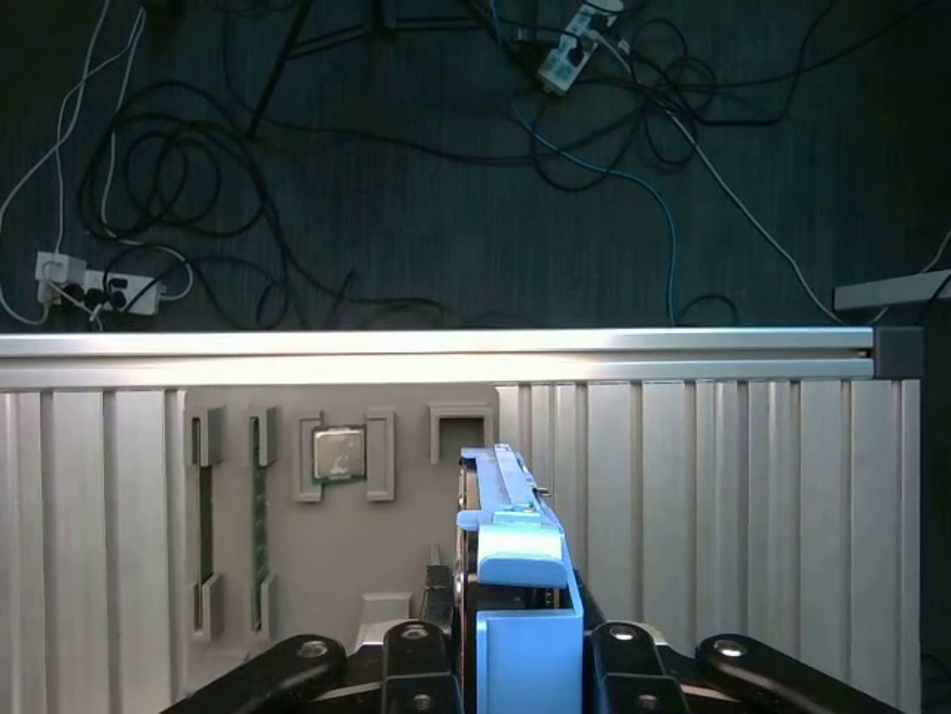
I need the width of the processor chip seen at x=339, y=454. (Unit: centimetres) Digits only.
3.4
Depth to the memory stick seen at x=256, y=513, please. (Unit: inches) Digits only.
14.8
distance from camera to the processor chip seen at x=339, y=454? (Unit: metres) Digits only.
0.384
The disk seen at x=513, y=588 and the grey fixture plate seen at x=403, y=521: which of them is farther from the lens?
grey fixture plate
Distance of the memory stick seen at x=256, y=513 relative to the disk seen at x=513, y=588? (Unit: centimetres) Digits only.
30.0
